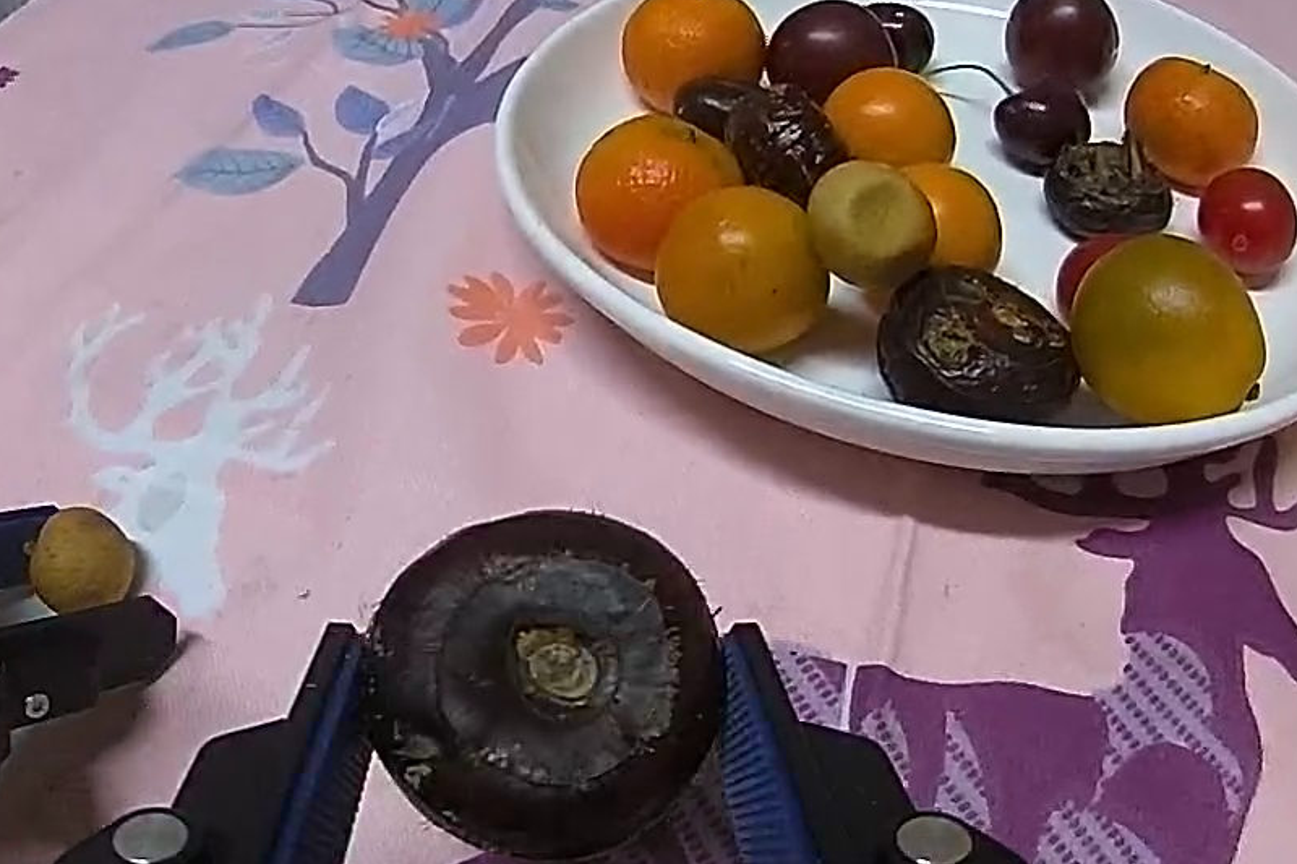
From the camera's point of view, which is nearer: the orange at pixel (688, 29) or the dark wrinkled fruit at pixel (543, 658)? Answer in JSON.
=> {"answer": "dark wrinkled fruit"}
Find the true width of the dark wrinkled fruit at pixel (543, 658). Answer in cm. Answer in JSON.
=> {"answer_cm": 4.1}
